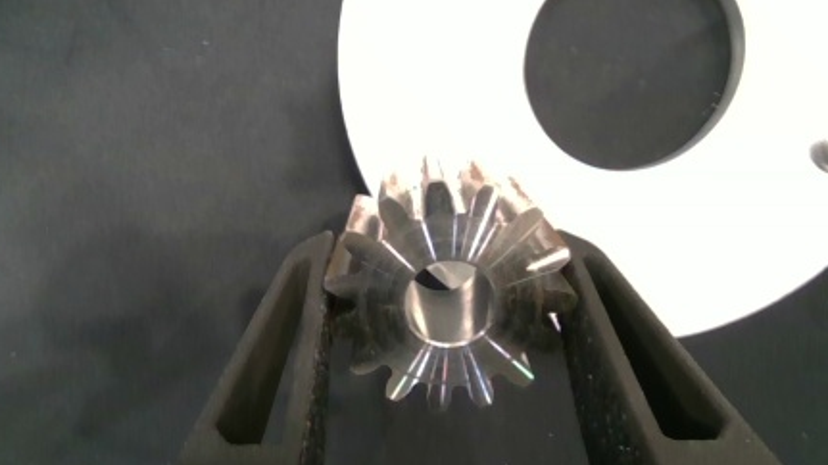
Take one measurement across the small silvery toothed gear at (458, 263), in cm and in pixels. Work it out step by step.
True span ≈ 4.0 cm
Endpoints: (403, 397), (494, 179)
Span in pixels = √((494 − 403)² + (397 − 179)²) = 236 px
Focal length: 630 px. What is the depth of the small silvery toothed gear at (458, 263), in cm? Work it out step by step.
Distance from the camera = focal length × true span ÷ span in pixels = 630 × 4.0 ÷ 236 = 10.7 cm
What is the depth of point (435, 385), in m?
0.108
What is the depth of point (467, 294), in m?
0.108
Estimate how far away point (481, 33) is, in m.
0.144
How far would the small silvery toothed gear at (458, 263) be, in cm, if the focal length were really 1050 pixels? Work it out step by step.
Distance from the camera = focal length × true span ÷ span in pixels = 1050 × 4.0 ÷ 236 = 17.8 cm
